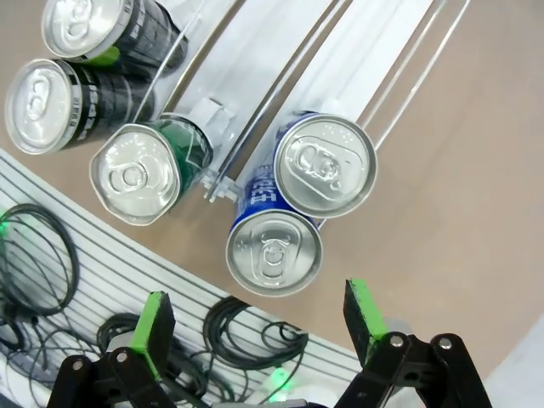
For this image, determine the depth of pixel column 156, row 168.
14.3 centimetres

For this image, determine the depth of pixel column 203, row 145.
19.9 centimetres

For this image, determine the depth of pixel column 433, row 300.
34.1 centimetres

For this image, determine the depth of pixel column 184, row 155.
15.3 centimetres

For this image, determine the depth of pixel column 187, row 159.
15.8 centimetres

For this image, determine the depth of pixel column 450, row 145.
28.1 centimetres

